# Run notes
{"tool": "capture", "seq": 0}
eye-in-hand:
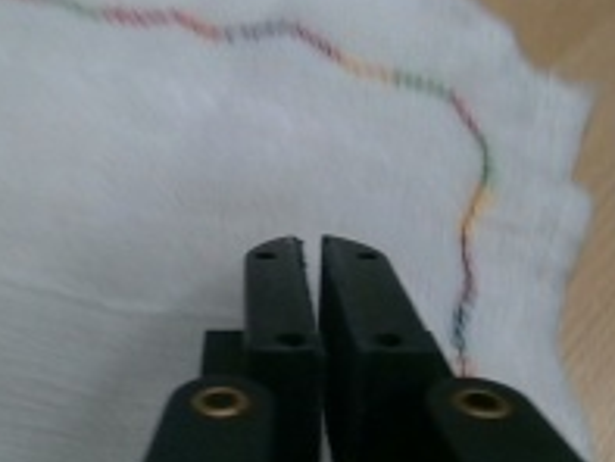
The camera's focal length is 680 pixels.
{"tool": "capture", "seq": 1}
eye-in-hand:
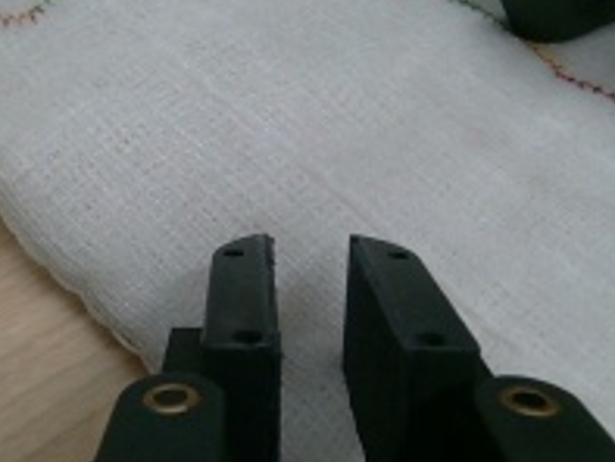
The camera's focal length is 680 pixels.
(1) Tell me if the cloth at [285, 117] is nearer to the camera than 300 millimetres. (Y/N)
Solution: Y
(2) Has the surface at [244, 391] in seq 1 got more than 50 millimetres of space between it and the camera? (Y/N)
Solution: Y
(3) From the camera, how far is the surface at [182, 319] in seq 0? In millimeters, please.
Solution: 114
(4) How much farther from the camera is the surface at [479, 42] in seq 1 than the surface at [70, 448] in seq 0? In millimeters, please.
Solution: 61
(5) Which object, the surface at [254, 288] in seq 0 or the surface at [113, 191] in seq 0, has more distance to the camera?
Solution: surface at [113, 191] in seq 0
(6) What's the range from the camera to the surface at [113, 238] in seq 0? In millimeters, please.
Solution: 128
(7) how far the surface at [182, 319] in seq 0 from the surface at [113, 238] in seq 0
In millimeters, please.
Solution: 25
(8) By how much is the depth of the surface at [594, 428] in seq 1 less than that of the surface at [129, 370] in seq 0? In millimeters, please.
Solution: 43
